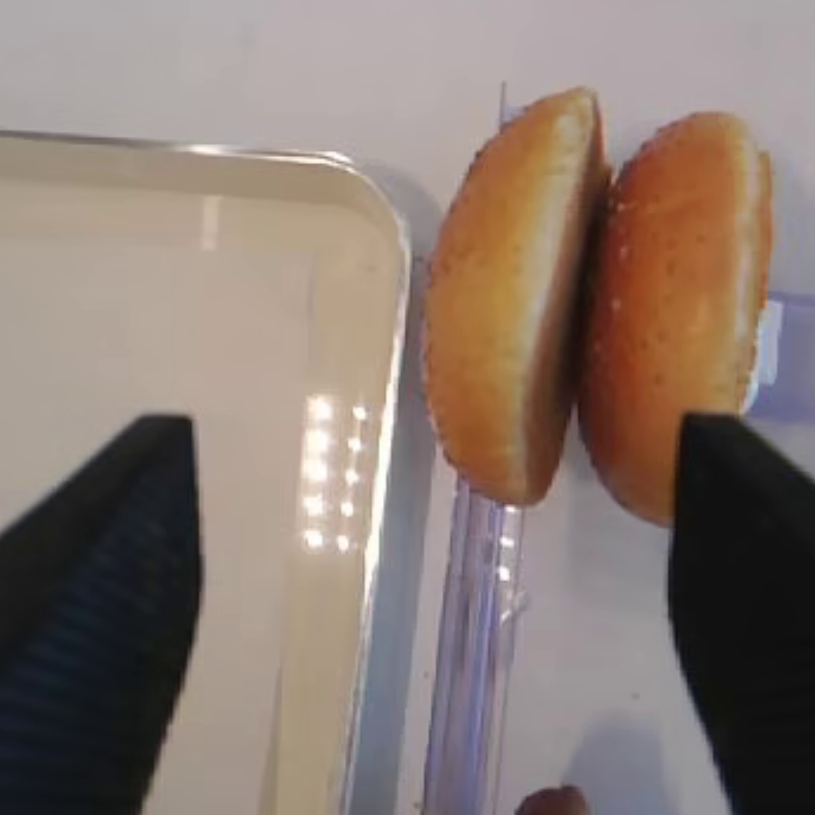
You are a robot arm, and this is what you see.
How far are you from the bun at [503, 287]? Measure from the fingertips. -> 99 mm
